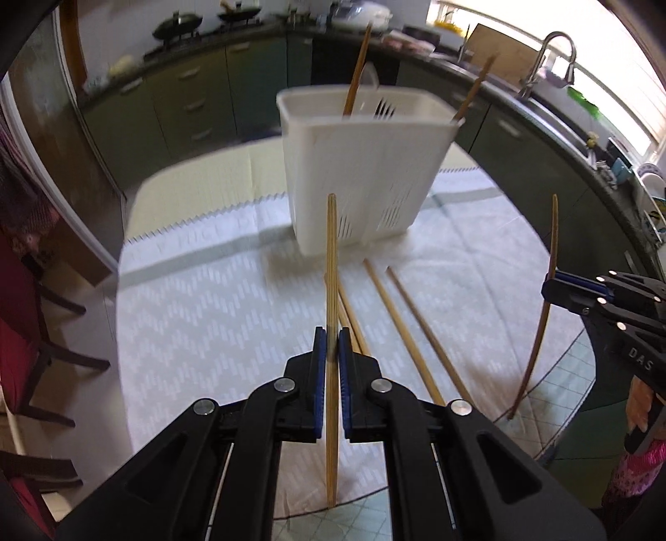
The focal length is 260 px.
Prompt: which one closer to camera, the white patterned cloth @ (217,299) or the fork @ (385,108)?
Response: The fork is nearer the lens.

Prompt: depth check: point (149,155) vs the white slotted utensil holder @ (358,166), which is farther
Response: It would be point (149,155).

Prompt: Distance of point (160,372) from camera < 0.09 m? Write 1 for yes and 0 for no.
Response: 0

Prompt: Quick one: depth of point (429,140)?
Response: 0.171 m.

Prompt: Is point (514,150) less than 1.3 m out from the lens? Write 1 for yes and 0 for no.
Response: 1

